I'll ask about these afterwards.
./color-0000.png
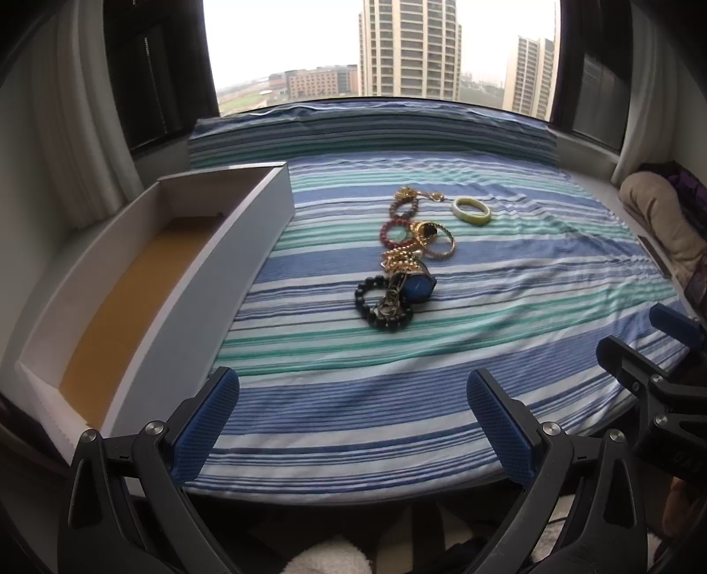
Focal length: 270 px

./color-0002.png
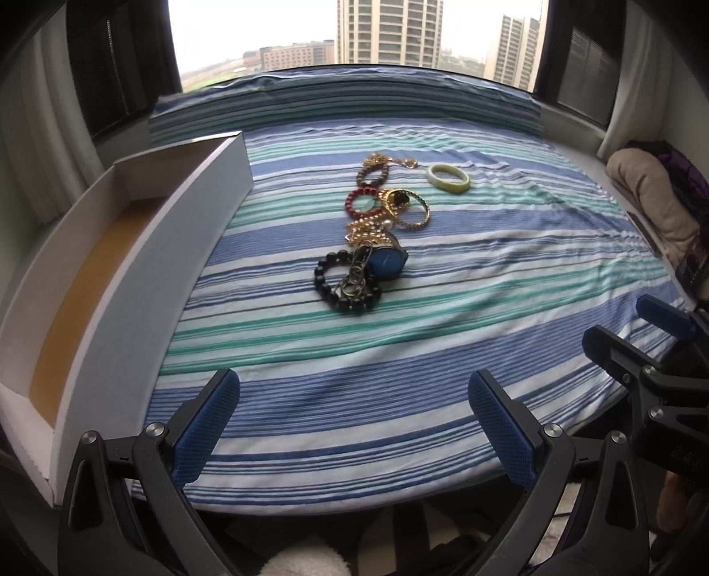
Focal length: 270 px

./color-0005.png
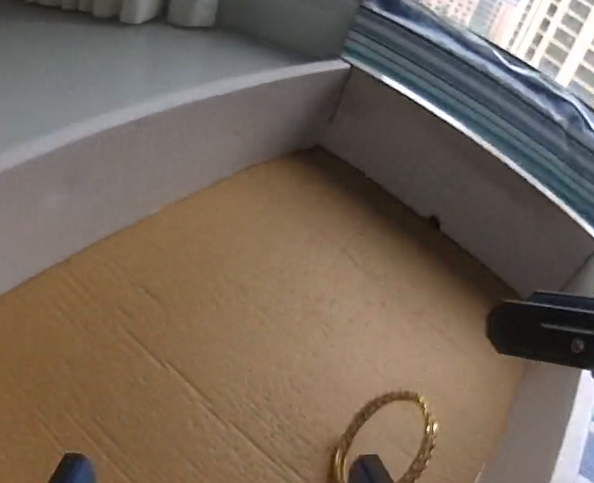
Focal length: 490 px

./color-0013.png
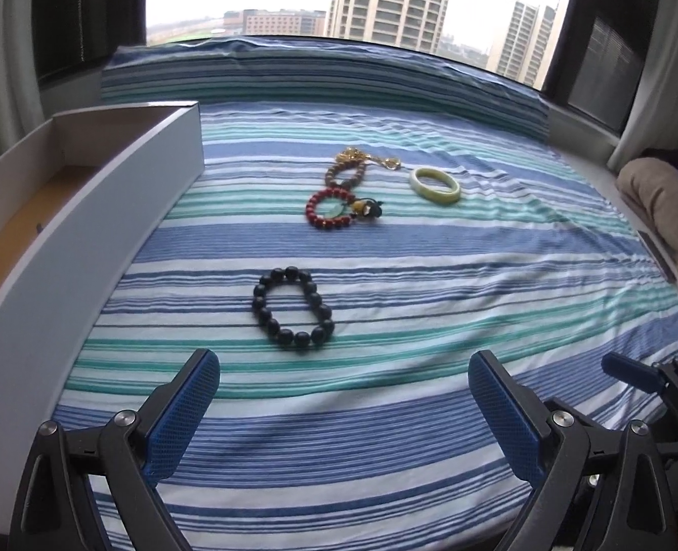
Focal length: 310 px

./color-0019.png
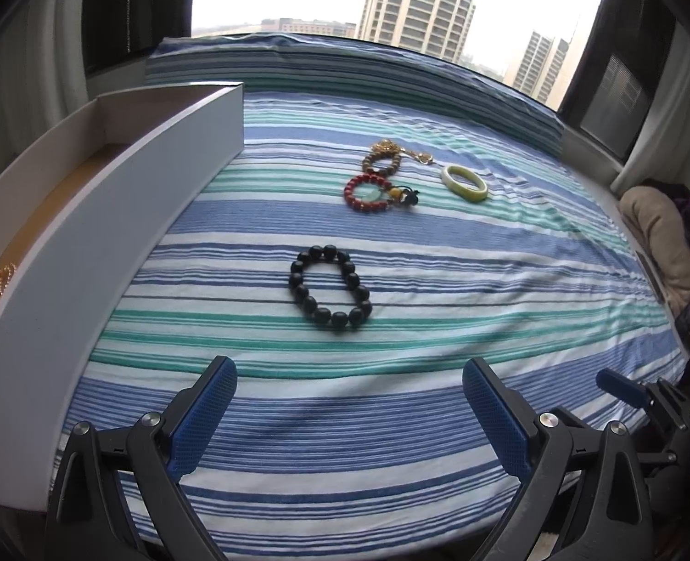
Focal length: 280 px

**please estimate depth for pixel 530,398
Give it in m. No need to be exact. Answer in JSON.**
{"value_m": 0.19}

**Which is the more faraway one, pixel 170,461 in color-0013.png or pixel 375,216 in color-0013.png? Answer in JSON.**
{"value": "pixel 375,216 in color-0013.png"}

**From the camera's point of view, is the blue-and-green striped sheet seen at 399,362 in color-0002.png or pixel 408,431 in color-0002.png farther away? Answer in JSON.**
{"value": "blue-and-green striped sheet seen at 399,362 in color-0002.png"}

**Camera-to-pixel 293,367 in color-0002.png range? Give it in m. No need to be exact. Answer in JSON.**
{"value_m": 0.23}

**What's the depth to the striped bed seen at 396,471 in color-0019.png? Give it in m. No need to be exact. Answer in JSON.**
{"value_m": 0.15}

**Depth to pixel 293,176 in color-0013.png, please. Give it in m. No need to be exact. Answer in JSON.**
{"value_m": 0.39}

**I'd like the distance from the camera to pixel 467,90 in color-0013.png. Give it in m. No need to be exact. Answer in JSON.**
{"value_m": 0.63}

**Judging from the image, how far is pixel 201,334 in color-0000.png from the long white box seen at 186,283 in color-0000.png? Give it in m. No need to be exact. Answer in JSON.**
{"value_m": 0.06}

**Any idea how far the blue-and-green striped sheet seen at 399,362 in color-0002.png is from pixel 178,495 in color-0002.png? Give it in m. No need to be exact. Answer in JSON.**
{"value_m": 0.21}

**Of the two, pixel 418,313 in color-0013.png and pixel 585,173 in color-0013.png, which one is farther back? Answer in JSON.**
{"value": "pixel 585,173 in color-0013.png"}

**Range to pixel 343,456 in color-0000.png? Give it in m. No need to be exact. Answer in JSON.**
{"value_m": 0.21}

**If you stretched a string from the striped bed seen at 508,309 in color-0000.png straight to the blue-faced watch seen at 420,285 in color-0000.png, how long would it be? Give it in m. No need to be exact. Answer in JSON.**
{"value_m": 0.13}

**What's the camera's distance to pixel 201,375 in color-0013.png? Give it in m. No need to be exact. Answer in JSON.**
{"value_m": 0.10}

